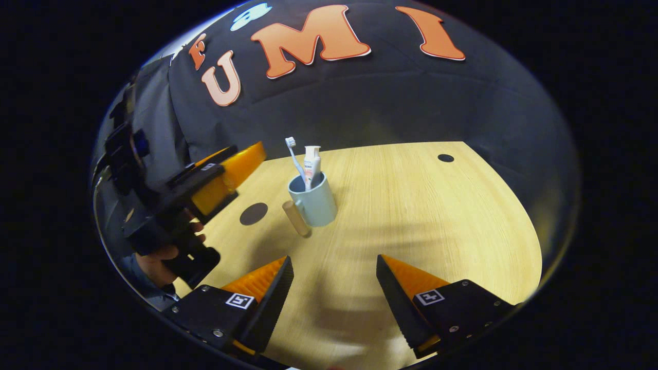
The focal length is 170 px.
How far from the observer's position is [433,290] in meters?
0.068

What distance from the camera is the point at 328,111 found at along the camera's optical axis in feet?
1.668

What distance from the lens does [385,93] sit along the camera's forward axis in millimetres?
410

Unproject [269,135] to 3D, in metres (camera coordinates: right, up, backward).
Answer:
(-0.257, 0.256, -0.627)

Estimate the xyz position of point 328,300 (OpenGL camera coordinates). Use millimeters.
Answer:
(-2, -190, -194)

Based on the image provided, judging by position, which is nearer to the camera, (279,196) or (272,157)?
(279,196)

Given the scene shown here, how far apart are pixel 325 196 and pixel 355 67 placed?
44.8 cm

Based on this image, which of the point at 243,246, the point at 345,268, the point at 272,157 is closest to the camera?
the point at 345,268

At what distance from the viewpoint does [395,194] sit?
0.344m

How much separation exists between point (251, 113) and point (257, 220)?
1.647ft

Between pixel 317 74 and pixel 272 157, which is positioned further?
pixel 272 157

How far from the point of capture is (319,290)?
0.213 metres

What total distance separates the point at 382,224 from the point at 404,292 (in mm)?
217

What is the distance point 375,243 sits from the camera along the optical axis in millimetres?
261

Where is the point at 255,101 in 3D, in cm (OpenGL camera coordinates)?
(-29.5, 39.4, -51.9)

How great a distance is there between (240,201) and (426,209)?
542 millimetres

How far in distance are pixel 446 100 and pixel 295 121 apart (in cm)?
54.8

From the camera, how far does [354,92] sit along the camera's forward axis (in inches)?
17.15

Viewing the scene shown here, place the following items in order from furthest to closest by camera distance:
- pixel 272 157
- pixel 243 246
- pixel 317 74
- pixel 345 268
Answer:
pixel 272 157 > pixel 317 74 > pixel 243 246 > pixel 345 268

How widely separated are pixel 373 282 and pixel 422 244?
0.107m

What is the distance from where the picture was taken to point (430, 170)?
1.226 ft

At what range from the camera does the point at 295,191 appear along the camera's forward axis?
33.0cm
